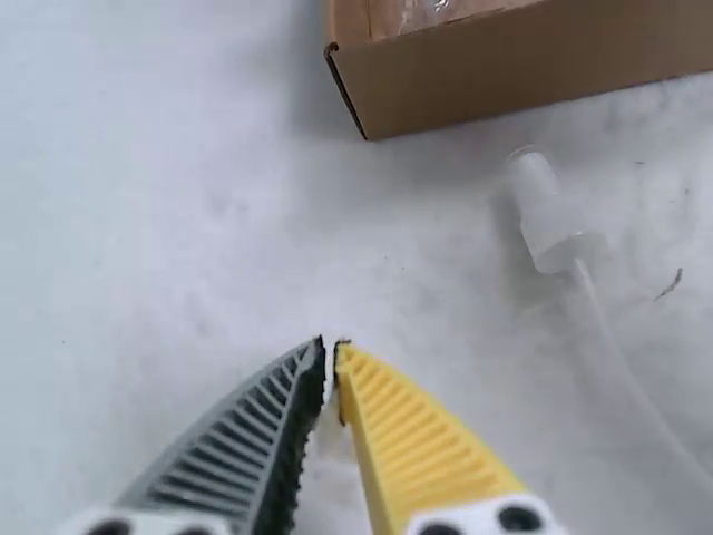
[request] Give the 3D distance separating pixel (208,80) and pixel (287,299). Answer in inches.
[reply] approximately 5.4 in
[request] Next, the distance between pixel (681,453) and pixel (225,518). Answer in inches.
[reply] approximately 5.0 in
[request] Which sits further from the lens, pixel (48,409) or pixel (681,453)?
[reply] pixel (48,409)
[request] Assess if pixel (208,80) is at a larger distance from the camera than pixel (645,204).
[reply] yes
